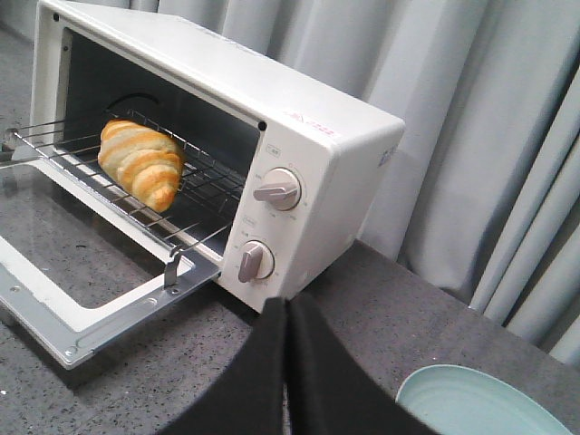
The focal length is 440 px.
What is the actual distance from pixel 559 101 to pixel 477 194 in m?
0.147

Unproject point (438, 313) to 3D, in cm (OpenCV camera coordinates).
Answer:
(18.4, 13.4, 56.8)

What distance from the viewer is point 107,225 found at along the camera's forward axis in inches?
19.75

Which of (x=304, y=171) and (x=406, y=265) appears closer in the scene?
(x=304, y=171)

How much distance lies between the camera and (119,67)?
21.22 inches

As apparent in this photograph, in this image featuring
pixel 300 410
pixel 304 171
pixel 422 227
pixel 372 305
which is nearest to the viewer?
pixel 300 410

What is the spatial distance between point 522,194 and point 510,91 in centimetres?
12.9

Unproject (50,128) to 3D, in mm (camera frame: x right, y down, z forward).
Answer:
(-276, -91, 507)

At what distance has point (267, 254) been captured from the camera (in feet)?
1.293

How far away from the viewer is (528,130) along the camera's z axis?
1.832ft

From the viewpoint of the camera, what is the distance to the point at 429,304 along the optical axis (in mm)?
578

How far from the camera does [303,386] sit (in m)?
0.075

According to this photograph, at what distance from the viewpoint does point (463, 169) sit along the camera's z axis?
0.604m

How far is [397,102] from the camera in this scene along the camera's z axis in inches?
23.63

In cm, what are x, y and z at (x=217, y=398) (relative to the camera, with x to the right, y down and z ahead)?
(-1.2, 3.0, 7.0)

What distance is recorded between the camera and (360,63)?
64.9 cm

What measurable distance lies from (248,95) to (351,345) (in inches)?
10.72

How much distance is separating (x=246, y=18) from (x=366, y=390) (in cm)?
70.9

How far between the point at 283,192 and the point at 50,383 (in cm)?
22.0

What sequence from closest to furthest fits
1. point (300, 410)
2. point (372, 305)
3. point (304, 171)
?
point (300, 410), point (304, 171), point (372, 305)

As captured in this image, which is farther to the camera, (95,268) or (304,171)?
(95,268)

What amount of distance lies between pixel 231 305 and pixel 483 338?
0.319 meters

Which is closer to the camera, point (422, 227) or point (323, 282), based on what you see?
point (323, 282)
